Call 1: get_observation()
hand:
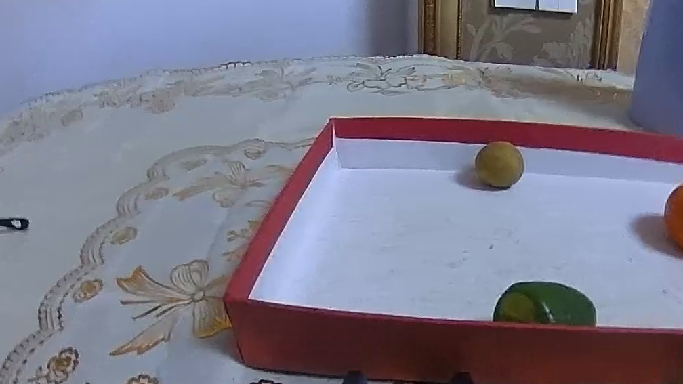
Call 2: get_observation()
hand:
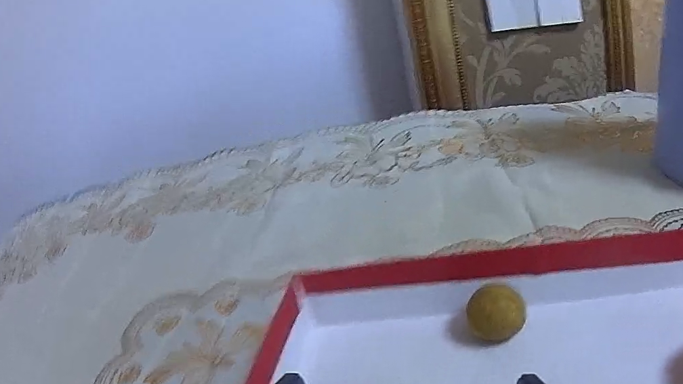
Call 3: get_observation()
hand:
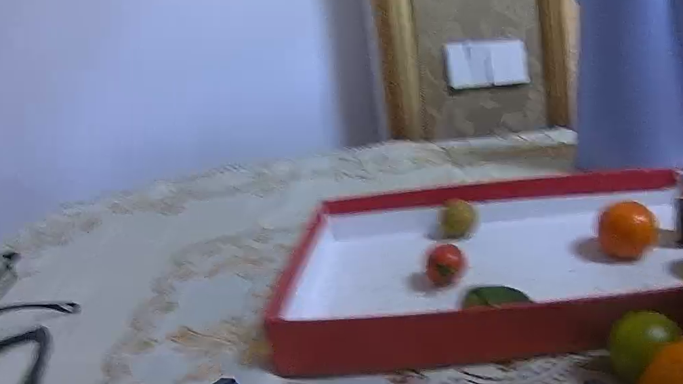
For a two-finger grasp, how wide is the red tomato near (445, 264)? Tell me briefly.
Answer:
That'd be about 26 mm.
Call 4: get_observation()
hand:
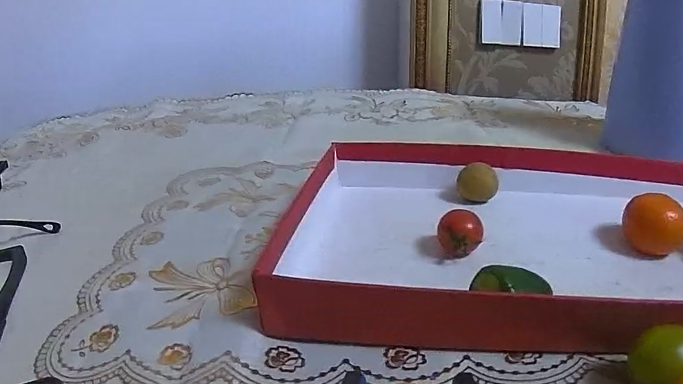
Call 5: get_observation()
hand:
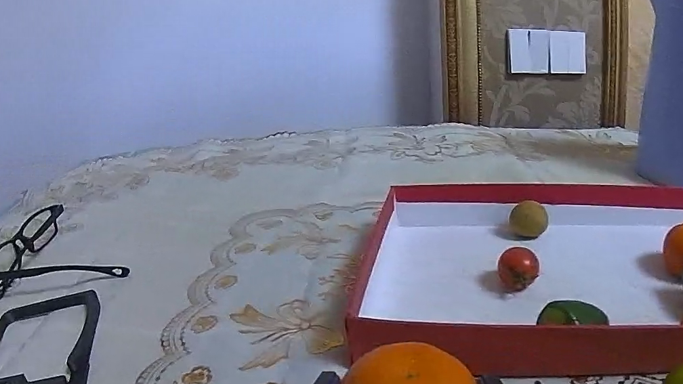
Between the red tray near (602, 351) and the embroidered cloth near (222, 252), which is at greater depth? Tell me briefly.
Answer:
My answer is the embroidered cloth.
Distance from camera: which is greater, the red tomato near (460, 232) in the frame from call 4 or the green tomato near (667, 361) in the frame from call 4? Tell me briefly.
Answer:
The red tomato is the farther one.
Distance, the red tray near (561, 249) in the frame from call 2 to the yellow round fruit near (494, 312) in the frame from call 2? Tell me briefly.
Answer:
Close to 52 mm.
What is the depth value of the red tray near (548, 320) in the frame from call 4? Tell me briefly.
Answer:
Roughly 207 mm.
